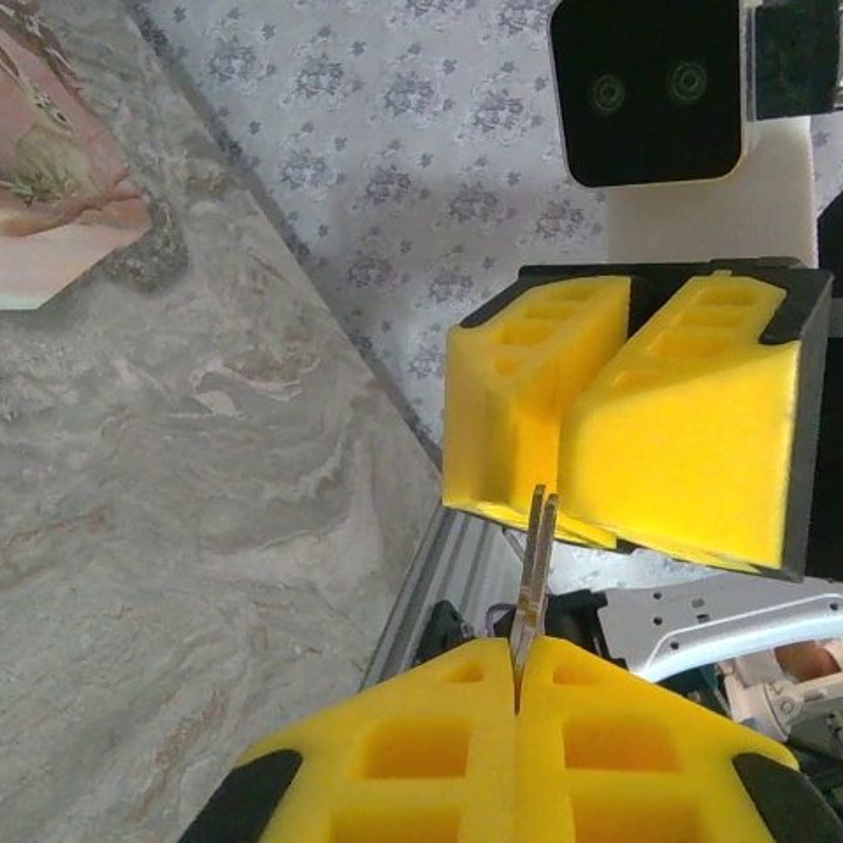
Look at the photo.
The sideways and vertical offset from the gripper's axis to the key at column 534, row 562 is 2 mm right and 17 mm up.
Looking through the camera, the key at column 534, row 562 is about 90 mm away.
